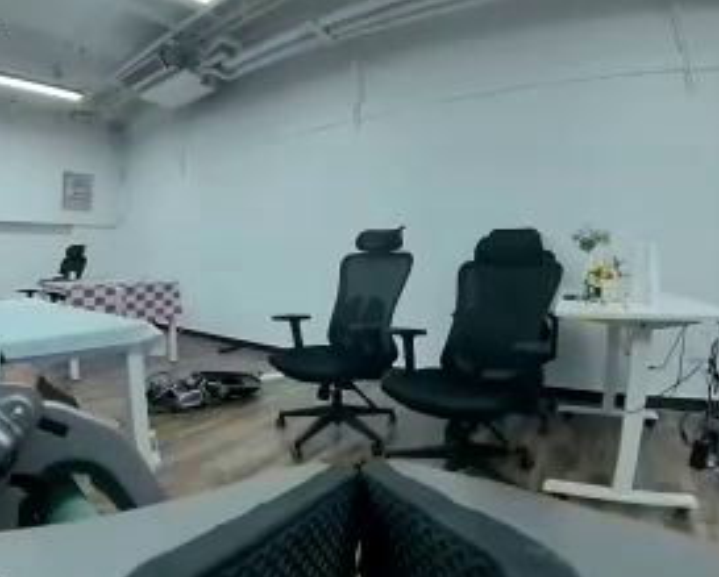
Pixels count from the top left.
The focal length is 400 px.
Operator: Where along the depth axis is the point at (x=430, y=96), counting from the camera, in feet? Digits only.
Robot: 9.2
Operator: Can you tell how far the point at (x=672, y=180) is from the camera, in feet? Digits only.
Robot: 6.5
Operator: Quick one: depth of the point at (x=364, y=169), in feet? Digits only.
Robot: 10.4
Operator: Estimate the distance between the camera and the point at (x=304, y=188). [feet] Digits only.
Robot: 11.5
Operator: how far away is the point at (x=517, y=309) from the camera in this shot
[feet] Digits only.
Robot: 5.6
Operator: The point at (x=3, y=275) — depth, in feet? Digits only.
Robot: 13.4
Operator: Find out if the point at (x=491, y=151) is farther than 20 feet from the camera
Robot: no
